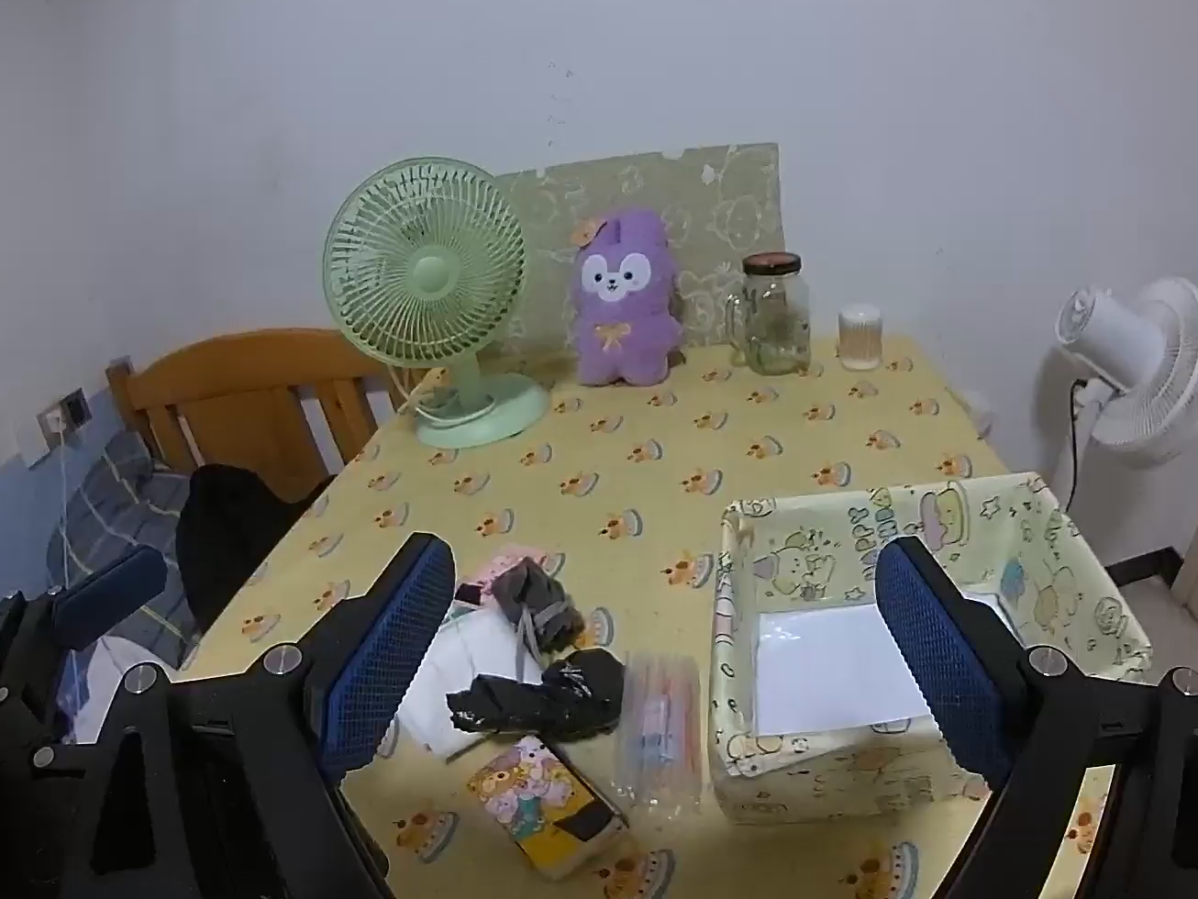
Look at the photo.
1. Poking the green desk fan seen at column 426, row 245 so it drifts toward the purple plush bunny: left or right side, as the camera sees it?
left
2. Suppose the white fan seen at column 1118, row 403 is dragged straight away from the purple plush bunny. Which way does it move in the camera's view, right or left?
right
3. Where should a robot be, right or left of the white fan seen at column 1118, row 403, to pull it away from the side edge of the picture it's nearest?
left
